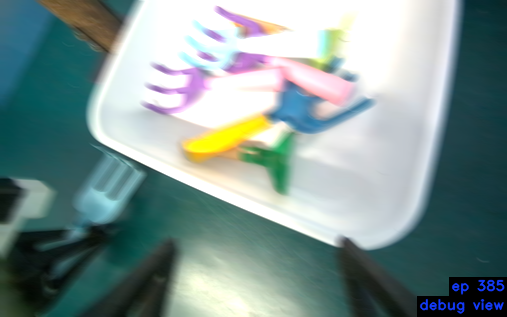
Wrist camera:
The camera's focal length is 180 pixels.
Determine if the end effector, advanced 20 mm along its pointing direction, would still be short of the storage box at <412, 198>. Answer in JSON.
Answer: {"estimate": true}
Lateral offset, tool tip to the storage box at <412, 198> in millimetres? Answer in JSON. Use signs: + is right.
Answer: {"right_mm": 113}
